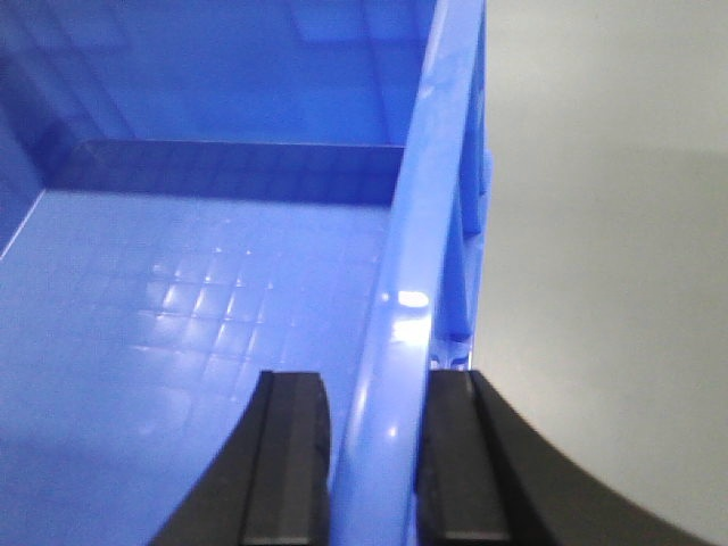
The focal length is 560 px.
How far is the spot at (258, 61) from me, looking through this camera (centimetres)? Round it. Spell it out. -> Thirty-three centimetres.
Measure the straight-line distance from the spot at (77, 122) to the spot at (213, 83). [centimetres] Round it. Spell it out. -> Thirteen centimetres.
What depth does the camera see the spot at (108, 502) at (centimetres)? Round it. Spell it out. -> Thirty centimetres.
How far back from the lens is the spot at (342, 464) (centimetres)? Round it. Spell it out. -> Eleven centimetres.
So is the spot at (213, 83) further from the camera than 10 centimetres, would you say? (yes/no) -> Yes.
